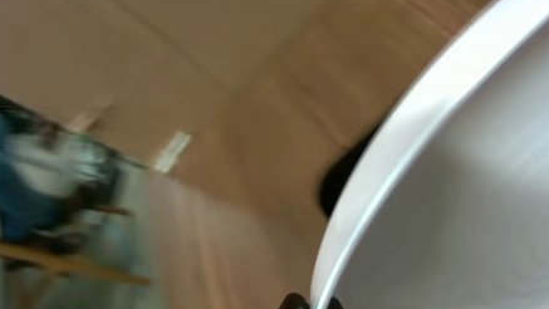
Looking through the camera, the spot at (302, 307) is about 83 millimetres away.
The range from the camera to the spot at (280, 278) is 371 millimetres.
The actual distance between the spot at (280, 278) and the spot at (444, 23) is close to 281 millimetres.
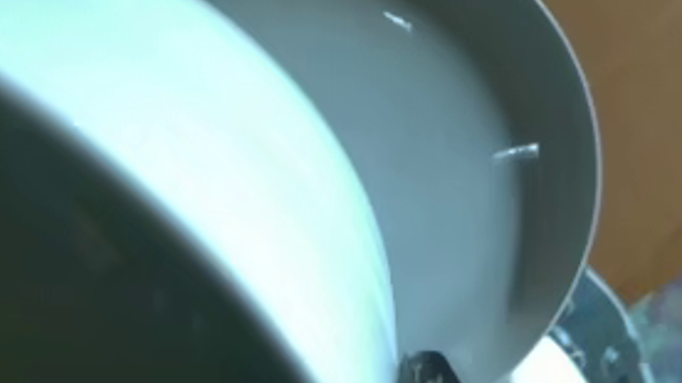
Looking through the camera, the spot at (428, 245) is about 295 millimetres away.
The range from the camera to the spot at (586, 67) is 757 millimetres.
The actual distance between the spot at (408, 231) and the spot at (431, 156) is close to 28 millimetres.
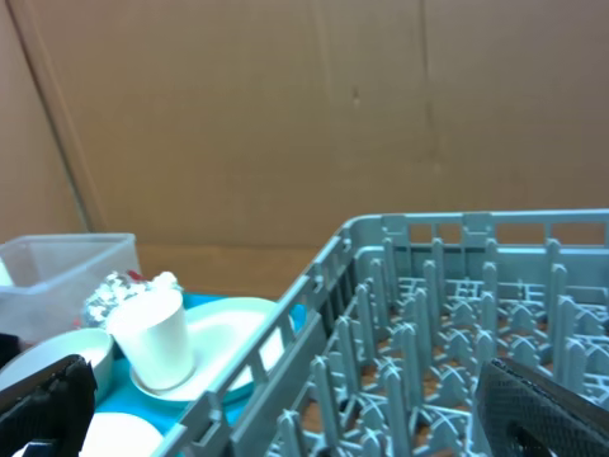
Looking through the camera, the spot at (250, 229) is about 787 millimetres away.
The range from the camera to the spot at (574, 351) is 266 millimetres.
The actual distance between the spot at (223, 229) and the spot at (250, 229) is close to 66 millimetres.
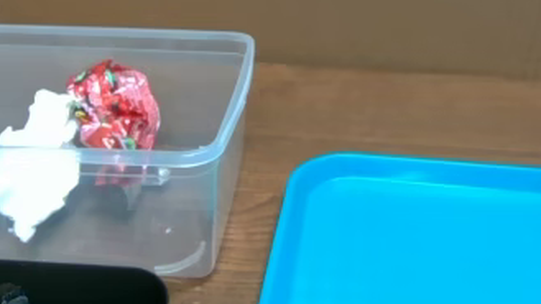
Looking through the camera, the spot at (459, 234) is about 365 millimetres away.
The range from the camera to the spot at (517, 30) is 568 millimetres.
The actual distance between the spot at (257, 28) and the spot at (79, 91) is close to 266 millimetres.
